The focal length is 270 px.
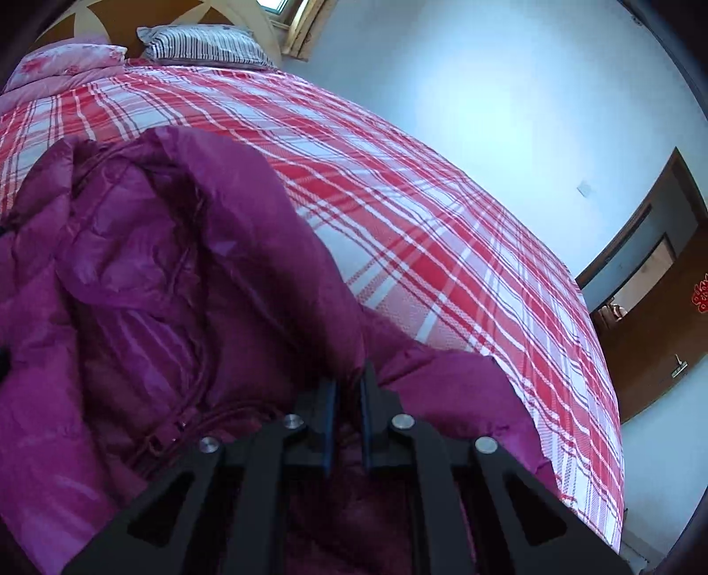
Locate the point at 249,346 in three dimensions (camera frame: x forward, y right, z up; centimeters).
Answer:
(10.6, -3.9, -1.8)

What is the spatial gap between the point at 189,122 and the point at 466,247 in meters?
0.384

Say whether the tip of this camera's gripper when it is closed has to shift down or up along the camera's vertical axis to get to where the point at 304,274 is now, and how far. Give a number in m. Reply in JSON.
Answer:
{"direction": "up", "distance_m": 0.048}

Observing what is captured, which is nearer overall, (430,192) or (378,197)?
(378,197)

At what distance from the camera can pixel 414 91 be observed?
4.650ft

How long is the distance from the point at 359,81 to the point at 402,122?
485mm

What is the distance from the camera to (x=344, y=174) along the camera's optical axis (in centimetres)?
28.3

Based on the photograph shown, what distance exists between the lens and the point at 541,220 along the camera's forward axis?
1446 millimetres

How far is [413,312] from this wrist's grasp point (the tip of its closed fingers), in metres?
0.073

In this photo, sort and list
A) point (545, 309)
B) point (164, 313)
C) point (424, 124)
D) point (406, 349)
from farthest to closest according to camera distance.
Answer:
point (424, 124)
point (545, 309)
point (406, 349)
point (164, 313)

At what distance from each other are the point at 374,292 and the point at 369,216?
95 mm

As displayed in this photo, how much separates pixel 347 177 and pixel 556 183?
72.31 inches

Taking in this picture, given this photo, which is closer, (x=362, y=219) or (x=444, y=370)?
(x=444, y=370)

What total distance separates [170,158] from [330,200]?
14.6 centimetres

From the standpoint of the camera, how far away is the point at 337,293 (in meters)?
0.122

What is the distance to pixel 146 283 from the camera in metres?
0.092

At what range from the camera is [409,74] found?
1358 mm

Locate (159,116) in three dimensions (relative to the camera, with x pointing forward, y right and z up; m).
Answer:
(0.225, -0.238, 0.238)

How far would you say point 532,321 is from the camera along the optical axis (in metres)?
0.281

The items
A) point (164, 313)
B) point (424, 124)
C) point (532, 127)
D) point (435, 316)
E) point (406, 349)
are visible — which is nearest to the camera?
point (164, 313)

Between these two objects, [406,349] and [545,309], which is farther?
[545,309]

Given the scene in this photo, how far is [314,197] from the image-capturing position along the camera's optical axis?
8.62 inches

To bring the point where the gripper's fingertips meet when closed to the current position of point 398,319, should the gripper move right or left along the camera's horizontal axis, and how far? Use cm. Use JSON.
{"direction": "right", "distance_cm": 3.3}

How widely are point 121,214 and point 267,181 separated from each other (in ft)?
0.242

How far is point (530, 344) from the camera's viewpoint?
9.37 inches

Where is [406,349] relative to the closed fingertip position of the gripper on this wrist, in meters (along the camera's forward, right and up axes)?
(0.012, 0.032, 0.011)

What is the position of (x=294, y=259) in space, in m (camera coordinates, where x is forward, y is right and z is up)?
(0.108, -0.021, 0.017)
